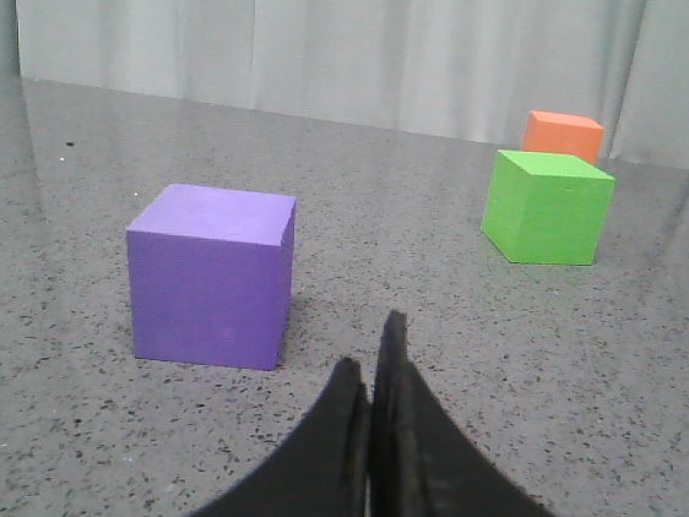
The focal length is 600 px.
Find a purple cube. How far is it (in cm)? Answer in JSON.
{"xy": [211, 250], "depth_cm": 23.7}
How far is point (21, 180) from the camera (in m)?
0.432
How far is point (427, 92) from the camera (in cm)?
72.6
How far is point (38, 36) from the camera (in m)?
0.735
